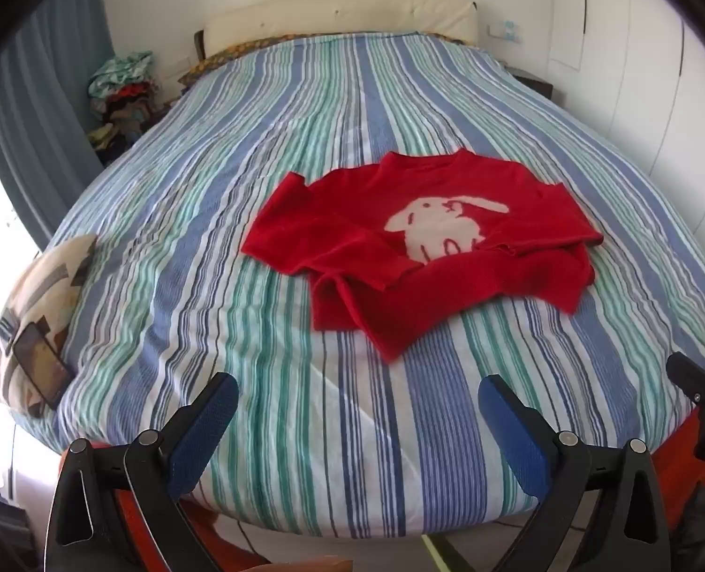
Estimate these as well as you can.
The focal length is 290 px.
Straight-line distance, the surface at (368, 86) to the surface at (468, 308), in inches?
about 36.9 in
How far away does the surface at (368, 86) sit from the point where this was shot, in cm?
about 85.1 cm
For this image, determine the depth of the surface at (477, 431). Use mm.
about 185 mm
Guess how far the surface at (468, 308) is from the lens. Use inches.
about 10.3 in
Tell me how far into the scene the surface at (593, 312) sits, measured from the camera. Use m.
about 0.241 m
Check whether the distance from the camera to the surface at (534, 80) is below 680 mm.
no
